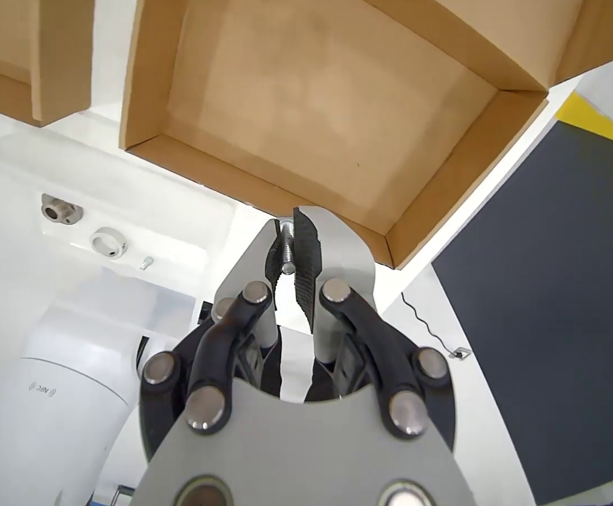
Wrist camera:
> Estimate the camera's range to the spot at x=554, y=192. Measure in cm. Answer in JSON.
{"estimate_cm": 80.7}
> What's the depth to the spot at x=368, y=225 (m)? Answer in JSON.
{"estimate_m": 0.348}
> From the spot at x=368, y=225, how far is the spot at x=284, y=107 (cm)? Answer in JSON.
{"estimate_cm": 17.5}
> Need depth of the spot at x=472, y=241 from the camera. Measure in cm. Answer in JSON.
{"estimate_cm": 108.3}
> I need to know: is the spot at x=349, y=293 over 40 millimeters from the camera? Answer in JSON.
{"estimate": true}
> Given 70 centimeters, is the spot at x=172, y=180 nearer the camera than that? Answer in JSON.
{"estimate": true}
